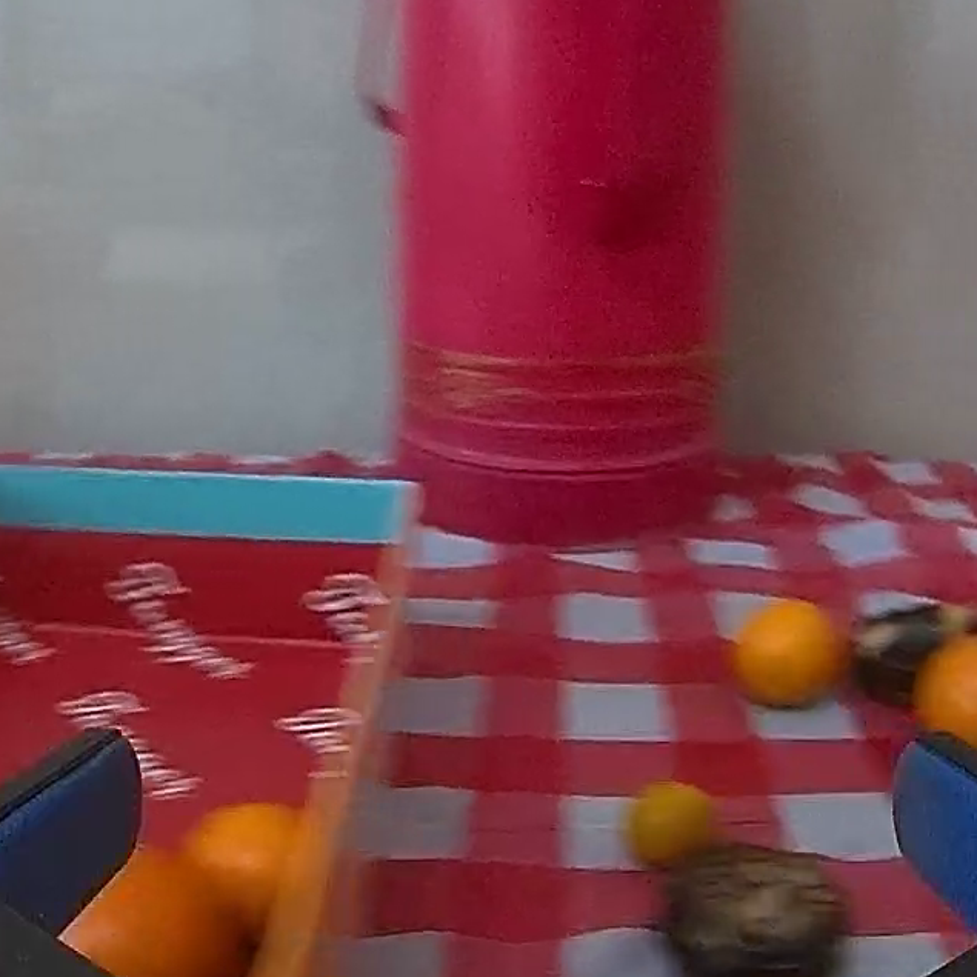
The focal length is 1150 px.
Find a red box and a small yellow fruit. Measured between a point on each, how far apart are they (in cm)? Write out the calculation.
Red box: pixel (154, 633), depth: about 37.7 cm
Small yellow fruit: pixel (673, 817), depth: about 26.5 cm
Difference across the image: about 16.4 cm
Depth difference = 37.7 - 26.5 = 11.2 cm
Total distance = sqrt(difference across the image^2 + depth difference^2) = sqrt(16.4^2 + 11.2^2) = 19.9 cm
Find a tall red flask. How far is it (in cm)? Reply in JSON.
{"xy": [562, 110], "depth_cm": 42.3}
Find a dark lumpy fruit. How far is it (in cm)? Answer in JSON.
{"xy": [754, 917], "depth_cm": 21.6}
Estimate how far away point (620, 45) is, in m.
0.40
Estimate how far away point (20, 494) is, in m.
0.37
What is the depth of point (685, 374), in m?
0.47
